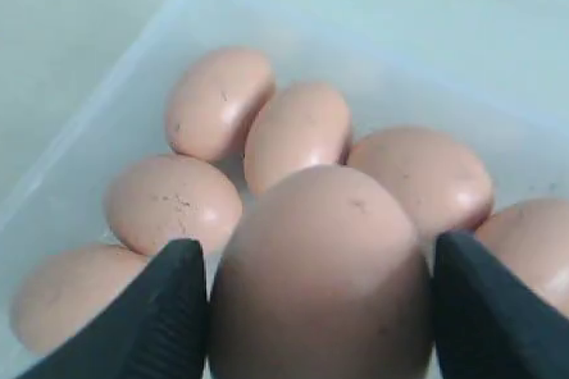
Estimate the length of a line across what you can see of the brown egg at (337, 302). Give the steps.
Real span ~ 3.8 cm
Opposite edges: (212, 302), (428, 302)
Span in the image = 428 - 212 = 216 px
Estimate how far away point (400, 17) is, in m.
0.321
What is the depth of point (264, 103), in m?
0.272
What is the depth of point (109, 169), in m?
0.307
